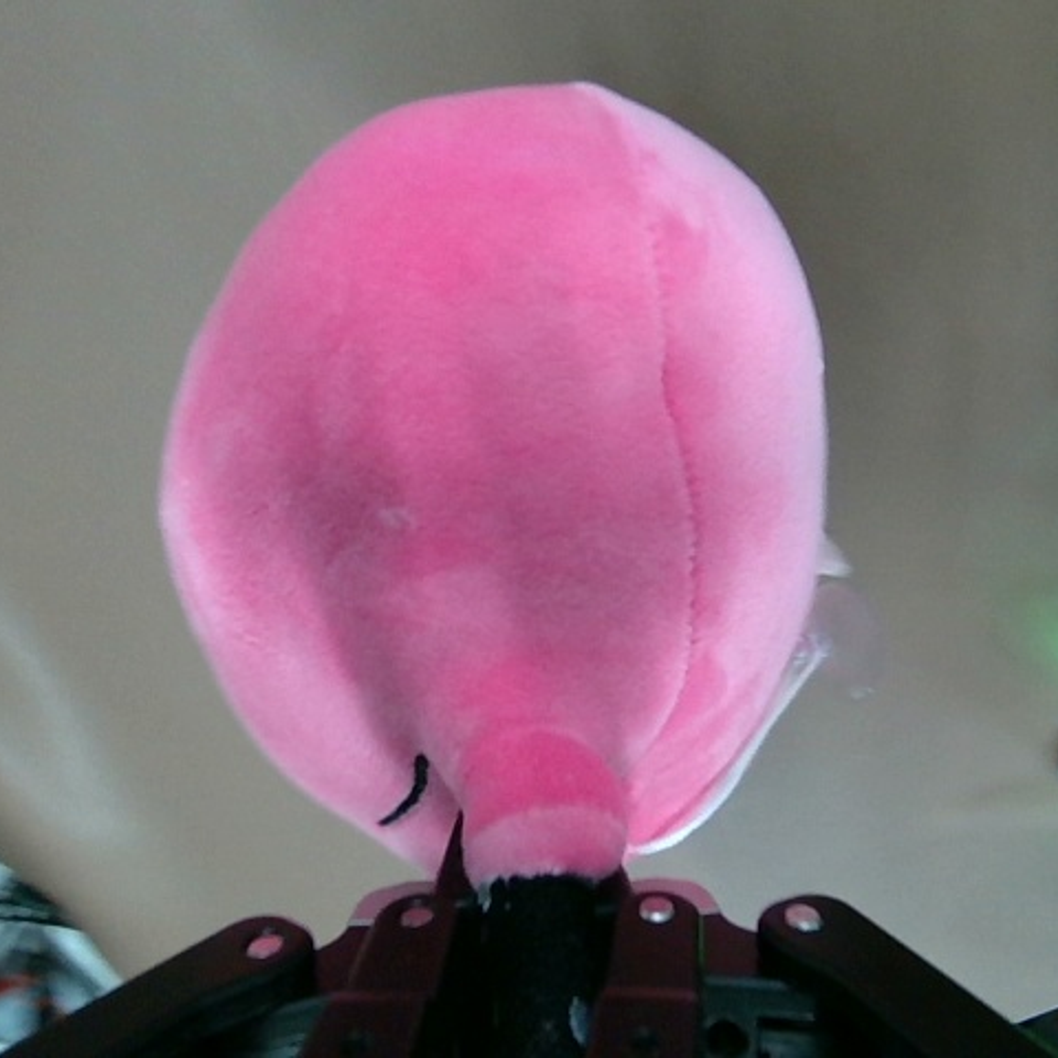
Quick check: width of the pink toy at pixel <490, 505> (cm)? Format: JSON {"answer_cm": 11.8}
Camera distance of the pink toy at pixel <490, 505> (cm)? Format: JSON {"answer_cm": 14.2}
